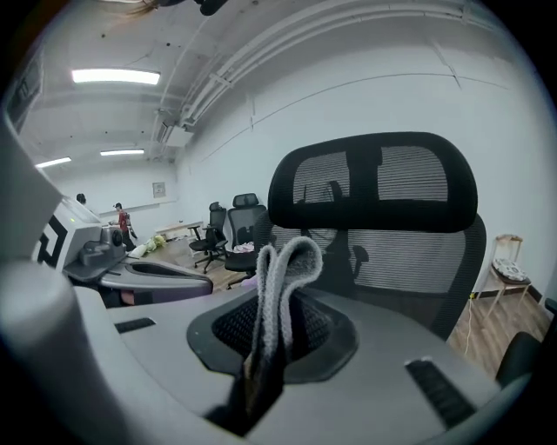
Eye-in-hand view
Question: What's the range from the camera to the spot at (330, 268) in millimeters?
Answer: Approximately 246 mm

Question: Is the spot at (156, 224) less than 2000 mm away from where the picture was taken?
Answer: No

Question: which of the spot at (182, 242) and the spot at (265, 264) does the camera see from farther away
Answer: The spot at (182, 242)

